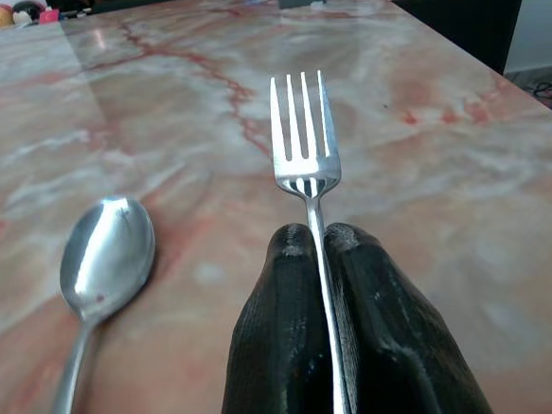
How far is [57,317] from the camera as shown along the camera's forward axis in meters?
0.159

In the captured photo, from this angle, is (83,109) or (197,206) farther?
(83,109)

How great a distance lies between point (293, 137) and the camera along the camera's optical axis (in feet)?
0.456

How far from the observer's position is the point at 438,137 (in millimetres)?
220

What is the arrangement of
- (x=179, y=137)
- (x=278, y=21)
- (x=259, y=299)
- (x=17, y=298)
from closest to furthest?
(x=259, y=299) < (x=17, y=298) < (x=179, y=137) < (x=278, y=21)

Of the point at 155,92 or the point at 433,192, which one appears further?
the point at 155,92

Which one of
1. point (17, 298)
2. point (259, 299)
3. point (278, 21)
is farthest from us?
point (278, 21)

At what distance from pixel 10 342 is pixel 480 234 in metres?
0.194

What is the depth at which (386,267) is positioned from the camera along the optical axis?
72mm

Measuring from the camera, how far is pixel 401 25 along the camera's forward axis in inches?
15.46

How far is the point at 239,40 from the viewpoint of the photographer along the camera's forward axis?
17.15 inches

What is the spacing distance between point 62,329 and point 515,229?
0.188 meters

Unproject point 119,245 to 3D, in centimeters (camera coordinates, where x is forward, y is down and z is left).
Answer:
(16.1, 1.6, 6.5)

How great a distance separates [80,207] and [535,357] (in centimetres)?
22.1

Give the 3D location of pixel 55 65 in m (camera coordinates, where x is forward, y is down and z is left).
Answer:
(0.469, -0.173, 0.270)

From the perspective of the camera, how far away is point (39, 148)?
0.952 ft

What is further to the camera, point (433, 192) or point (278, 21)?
point (278, 21)

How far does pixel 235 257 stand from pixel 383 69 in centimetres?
22.0

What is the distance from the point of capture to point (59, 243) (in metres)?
0.197

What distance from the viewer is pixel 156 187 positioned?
22.3cm

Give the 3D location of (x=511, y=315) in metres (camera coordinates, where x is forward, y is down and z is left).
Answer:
(0.130, 0.037, -0.080)

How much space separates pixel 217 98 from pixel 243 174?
11.9 centimetres

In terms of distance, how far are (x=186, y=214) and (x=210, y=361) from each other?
84 millimetres
